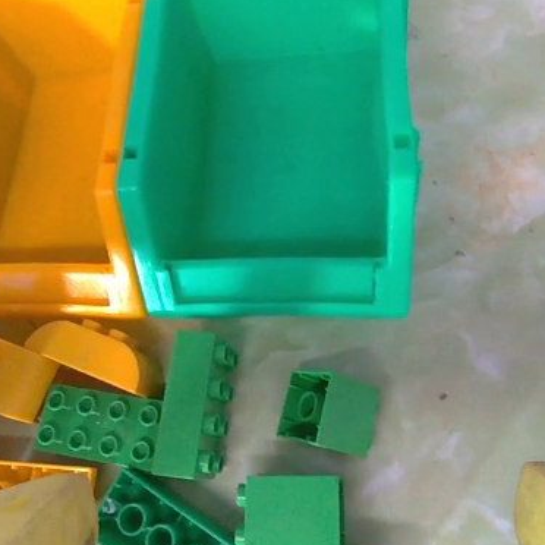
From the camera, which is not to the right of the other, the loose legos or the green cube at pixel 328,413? the loose legos
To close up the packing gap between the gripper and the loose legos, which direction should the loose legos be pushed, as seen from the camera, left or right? right
